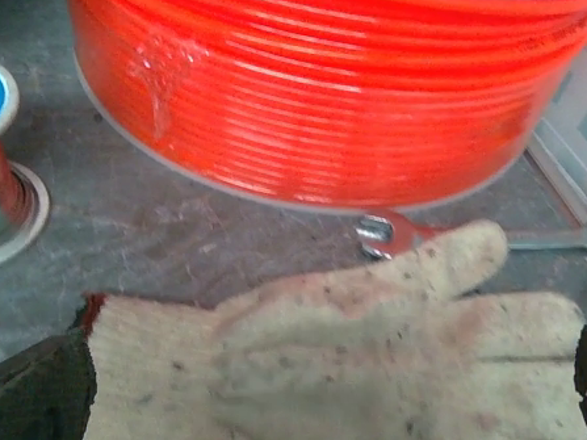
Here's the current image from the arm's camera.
Relative to the camera, is the spot at [343, 382] nearer than the spot at [21, 126]?
=> yep
Relative to the camera, is the spot at [0, 439] nearer than the spot at [22, 279]?
=> yep
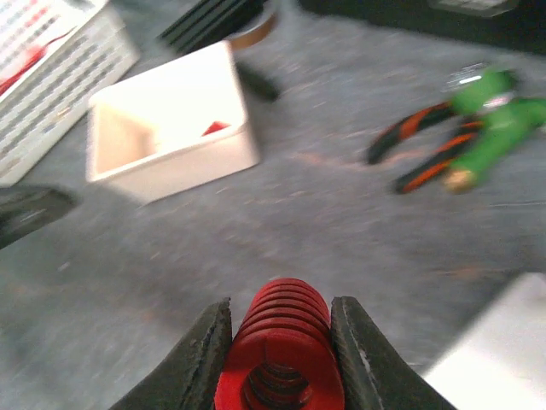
Relative to the camera, is the spot at [68, 151] nearer than the spot at [85, 248]?
=> nope
Relative to the camera, is the spot at [95, 25] nearer than the spot at [94, 132]?
=> nope
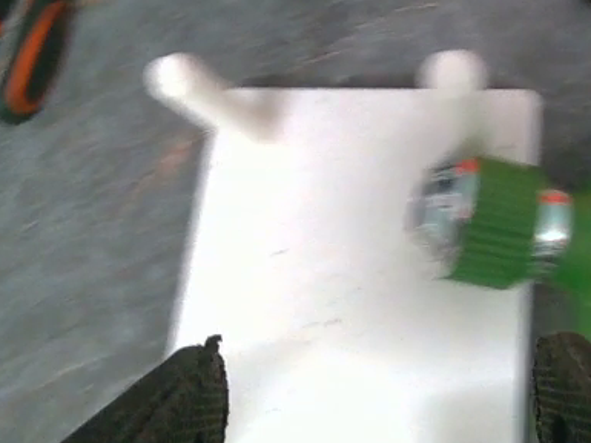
Relative to the camera, is the spot at [585, 218] nearer than the spot at [240, 68]?
=> yep
Relative to the camera, is the spot at [581, 105] nearer than the spot at [75, 262]?
=> yep
